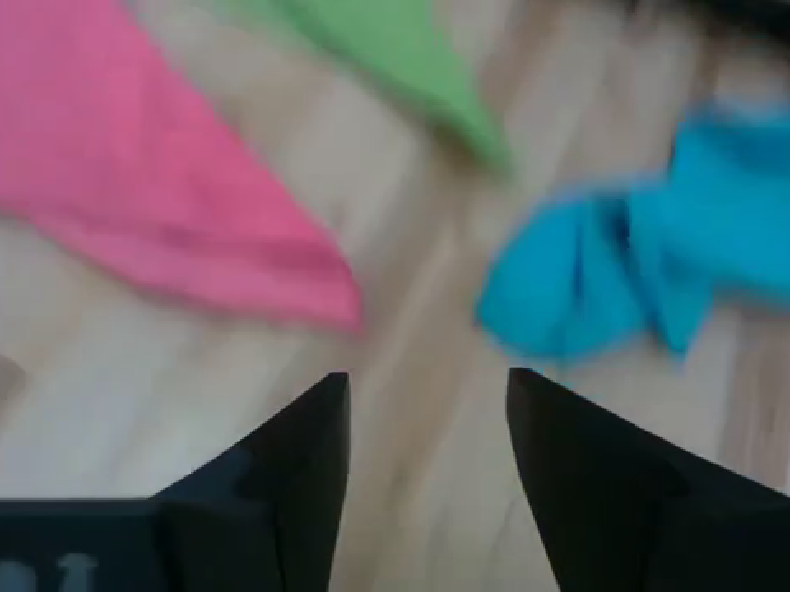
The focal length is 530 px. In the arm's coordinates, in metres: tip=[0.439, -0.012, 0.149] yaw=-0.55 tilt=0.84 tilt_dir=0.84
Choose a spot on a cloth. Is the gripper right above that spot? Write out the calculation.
Cloth: at (764, 222)
Going straight down, the gripper lands at: (337, 492)
Gap right in the picture ≈ 0.254 m
Gap up in the picture ≈ 0.157 m
Picture right, in the arm's axes = (cos(yaw), sin(yaw)) = (cos(-0.55), sin(-0.55)) = (0.853, -0.523)
Picture up, in the arm's axes = (-sin(yaw), cos(yaw)) = (0.523, 0.853)
Move = gap right · picture right + gap up · picture up = 0.254 · (0.853, -0.523) + 0.157 · (0.523, 0.853) = (0.299, 0.001) m
Goal = tip + move = (0.439, -0.012) + (0.299, 0.001) = (0.738, -0.011) m
Distance to move = √(0.299² + 0.001²) = 0.299 m
Lined up (within 0.02 m)? 0.299 ≥ 0.02, so no
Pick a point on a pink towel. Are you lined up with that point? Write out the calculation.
Pink towel: at (33, 117)
Going straight down, the gripper lands at: (337, 492)
Gap right in the picture ≈ -0.177 m
Gap up in the picture ≈ 0.194 m
Picture right, in the arm's axes = (cos(yaw), sin(yaw)) = (cos(-0.55), sin(-0.55)) = (0.853, -0.523)
Picture up, in the arm's axes = (-sin(yaw), cos(yaw)) = (0.523, 0.853)
Move = gap right · picture right + gap up · picture up = -0.177 · (0.853, -0.523) + 0.194 · (0.523, 0.853) = (-0.050, 0.258) m
Goal = tip + move = (0.439, -0.012) + (-0.050, 0.258) = (0.389, 0.246) m
Distance to move = √((-0.050)² + 0.258²) = 0.263 m
Lined up (within 0.02 m)? 0.263 ≥ 0.02, so no
